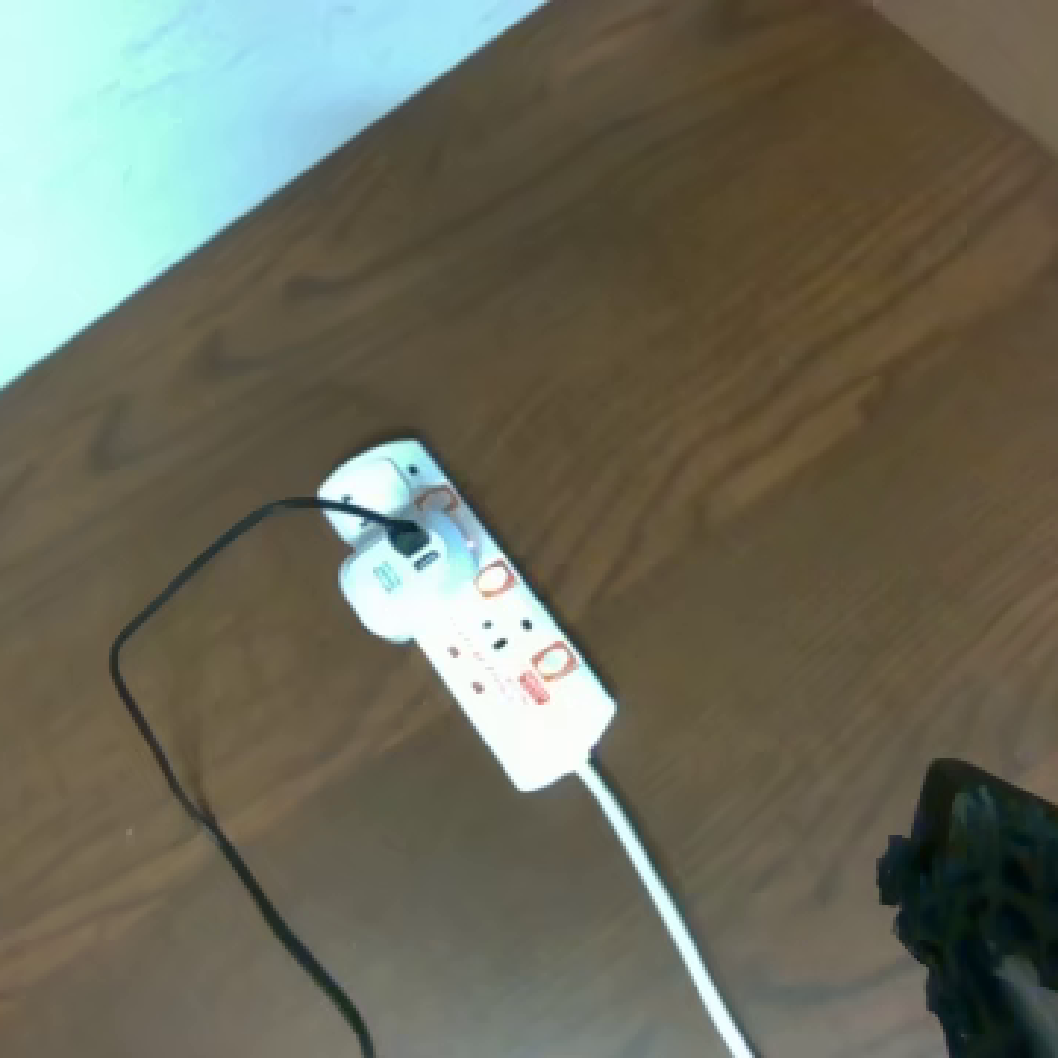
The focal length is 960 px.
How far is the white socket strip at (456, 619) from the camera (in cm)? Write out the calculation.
Real size ≈ 6.7 cm
Edges: (418, 646), (522, 574)
Size in pixels = √((522 − 418)² + (646 − 574)²) = 126 px
Depth = focal length × real size ÷ size in pixels = 960 × 6.7 ÷ 126 = 51.0 cm
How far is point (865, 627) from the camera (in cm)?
48.7
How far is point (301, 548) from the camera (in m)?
0.57
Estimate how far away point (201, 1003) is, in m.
0.51
